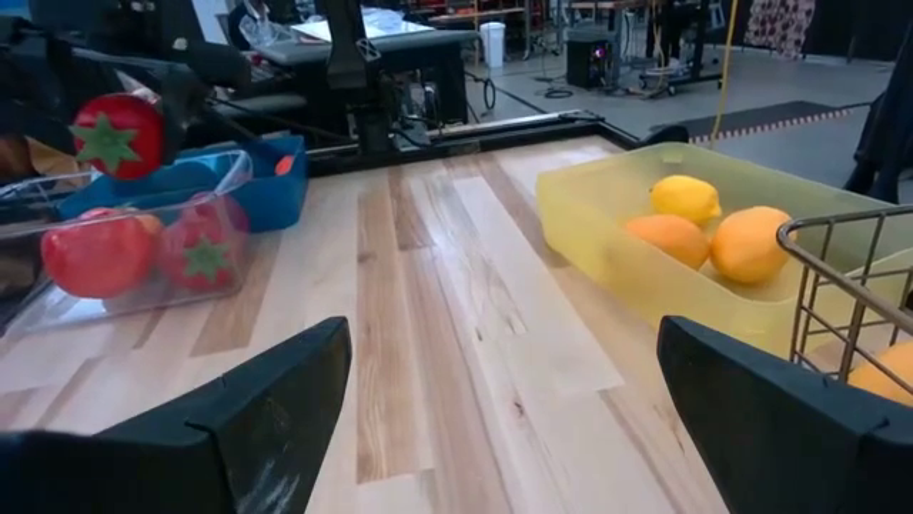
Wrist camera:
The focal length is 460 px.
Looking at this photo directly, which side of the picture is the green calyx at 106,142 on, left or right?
left

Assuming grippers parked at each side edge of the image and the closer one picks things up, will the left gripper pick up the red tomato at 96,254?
yes

